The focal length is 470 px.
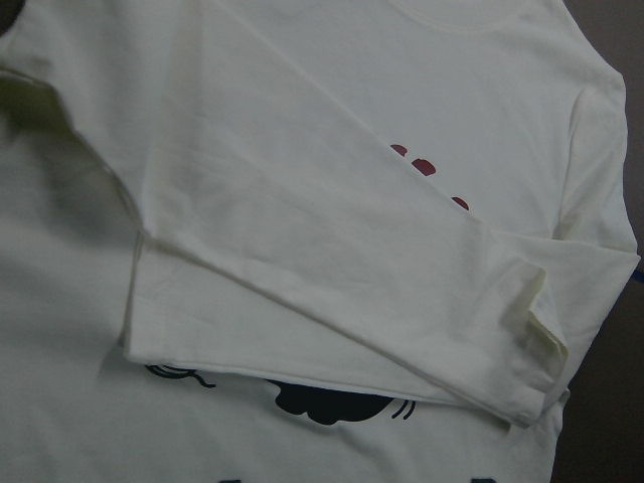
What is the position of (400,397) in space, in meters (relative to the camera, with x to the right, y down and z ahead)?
(0.056, 0.110, 0.334)

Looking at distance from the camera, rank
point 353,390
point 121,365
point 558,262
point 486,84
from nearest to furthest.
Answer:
1. point 121,365
2. point 353,390
3. point 486,84
4. point 558,262

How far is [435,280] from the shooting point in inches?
13.54

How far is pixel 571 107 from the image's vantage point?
0.403 meters

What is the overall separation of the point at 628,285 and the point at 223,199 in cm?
38.3

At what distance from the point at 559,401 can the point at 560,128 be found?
0.234 metres

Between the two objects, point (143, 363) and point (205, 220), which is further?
point (205, 220)

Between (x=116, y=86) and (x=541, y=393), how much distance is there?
0.368 meters

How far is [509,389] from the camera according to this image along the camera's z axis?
14.28 inches

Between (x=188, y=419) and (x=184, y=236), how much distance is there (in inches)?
4.20

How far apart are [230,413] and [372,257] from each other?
5.34 inches

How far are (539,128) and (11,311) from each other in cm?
39.4

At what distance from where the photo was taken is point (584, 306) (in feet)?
1.295

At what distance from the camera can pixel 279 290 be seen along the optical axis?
0.293 m

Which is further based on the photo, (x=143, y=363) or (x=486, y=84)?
(x=486, y=84)

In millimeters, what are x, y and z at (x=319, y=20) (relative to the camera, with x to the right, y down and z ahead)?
(-2, -148, 310)

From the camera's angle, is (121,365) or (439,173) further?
(439,173)

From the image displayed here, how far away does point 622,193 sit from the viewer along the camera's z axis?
0.430 metres

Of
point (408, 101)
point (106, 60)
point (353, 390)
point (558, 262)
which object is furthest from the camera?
point (558, 262)

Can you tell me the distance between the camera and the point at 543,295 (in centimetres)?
37.5

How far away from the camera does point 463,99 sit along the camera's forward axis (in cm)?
35.7

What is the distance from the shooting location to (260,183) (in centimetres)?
29.1

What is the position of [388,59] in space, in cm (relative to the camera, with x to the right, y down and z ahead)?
(4.7, -13.0, 33.1)
